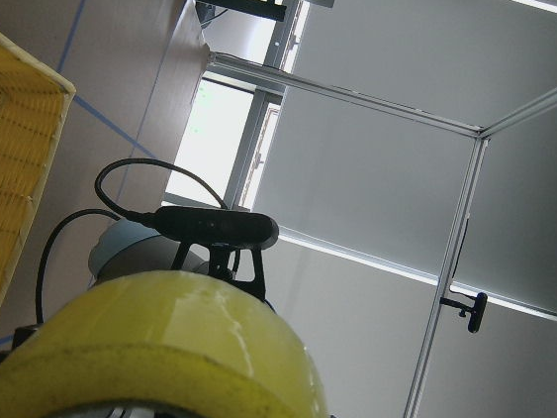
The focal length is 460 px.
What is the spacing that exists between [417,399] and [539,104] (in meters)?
0.96

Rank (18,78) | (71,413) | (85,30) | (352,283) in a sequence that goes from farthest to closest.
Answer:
1. (352,283)
2. (85,30)
3. (18,78)
4. (71,413)

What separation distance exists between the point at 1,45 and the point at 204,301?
0.41 meters

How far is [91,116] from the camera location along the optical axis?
796mm

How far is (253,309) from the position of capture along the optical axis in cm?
15.0

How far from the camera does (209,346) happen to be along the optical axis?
12.3 centimetres

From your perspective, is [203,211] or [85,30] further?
[85,30]

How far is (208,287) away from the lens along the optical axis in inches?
5.87

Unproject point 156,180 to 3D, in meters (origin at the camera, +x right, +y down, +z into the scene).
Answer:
(-0.351, -0.081, 1.319)

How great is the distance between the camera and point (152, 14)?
36.50 inches

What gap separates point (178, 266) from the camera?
13.48 inches

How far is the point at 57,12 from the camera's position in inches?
23.97

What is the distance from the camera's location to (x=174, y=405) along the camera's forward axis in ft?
0.39

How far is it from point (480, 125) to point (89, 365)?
2.64 meters

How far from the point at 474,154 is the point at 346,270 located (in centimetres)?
110.0

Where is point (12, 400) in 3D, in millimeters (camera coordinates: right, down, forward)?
(-70, 50, 119)

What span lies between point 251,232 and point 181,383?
0.21m

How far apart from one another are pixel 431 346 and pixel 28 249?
1185 mm

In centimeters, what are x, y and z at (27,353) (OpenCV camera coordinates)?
(-6.9, 3.9, 12.4)

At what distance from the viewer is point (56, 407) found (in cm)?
11.7

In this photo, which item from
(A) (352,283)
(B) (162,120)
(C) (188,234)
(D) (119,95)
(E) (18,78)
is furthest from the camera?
(A) (352,283)

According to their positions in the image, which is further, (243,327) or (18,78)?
(18,78)

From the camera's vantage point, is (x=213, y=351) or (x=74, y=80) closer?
(x=213, y=351)
